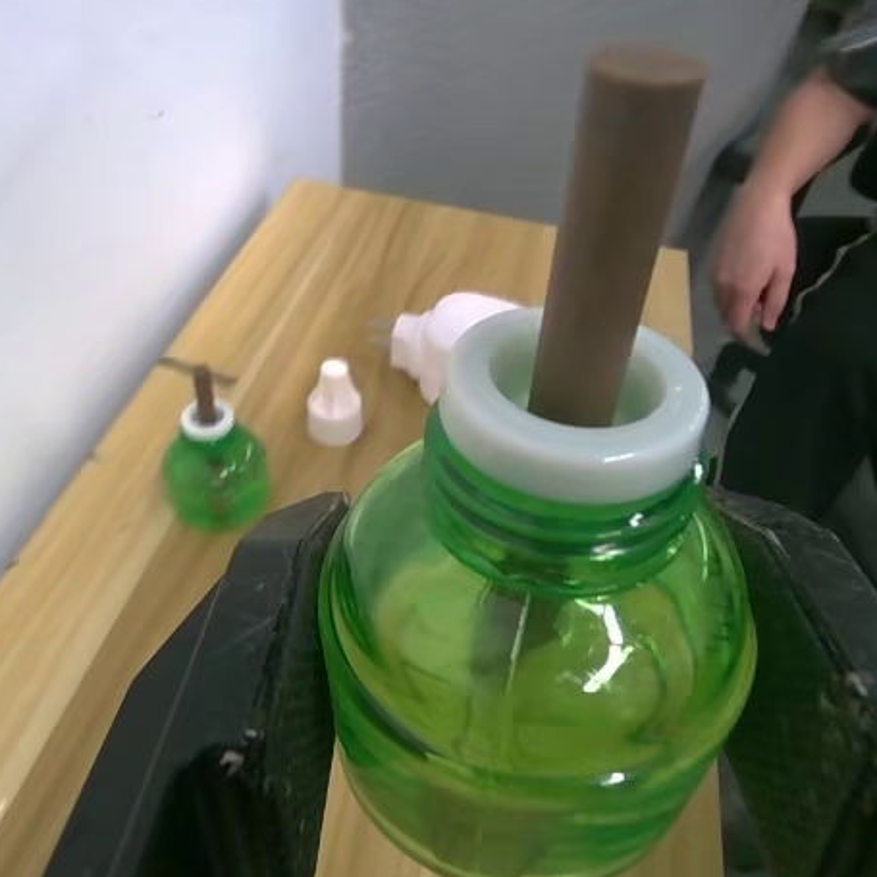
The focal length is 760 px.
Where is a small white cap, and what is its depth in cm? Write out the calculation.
Location: (338, 399)
Opposite edges: (335, 359), (335, 446)
Apparent size = 446 - 359 = 87 px
True size ≈ 3.9 cm
Distance from the camera = focal length · true size / apparent size = 760 · 3.9 / 87 = 34.1 cm
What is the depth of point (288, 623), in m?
0.067
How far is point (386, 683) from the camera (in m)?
0.069
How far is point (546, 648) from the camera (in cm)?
6.7
